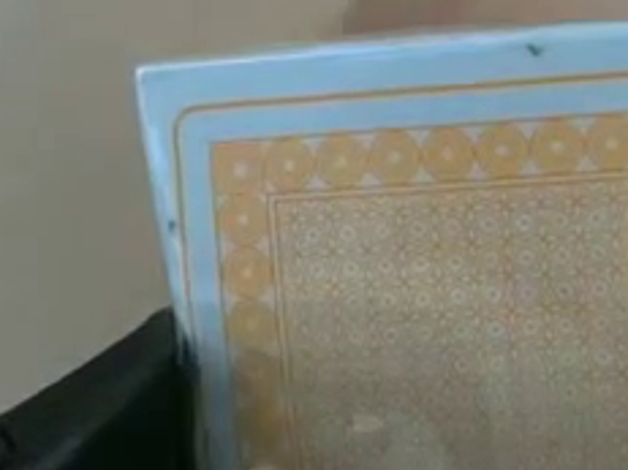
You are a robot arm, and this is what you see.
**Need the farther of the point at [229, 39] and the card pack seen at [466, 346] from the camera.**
The point at [229, 39]

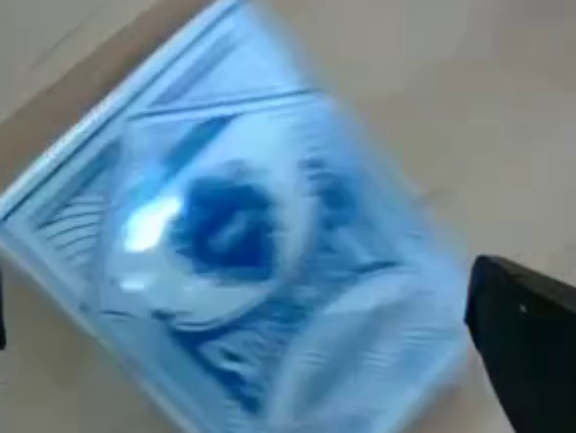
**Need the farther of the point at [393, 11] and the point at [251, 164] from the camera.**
The point at [393, 11]

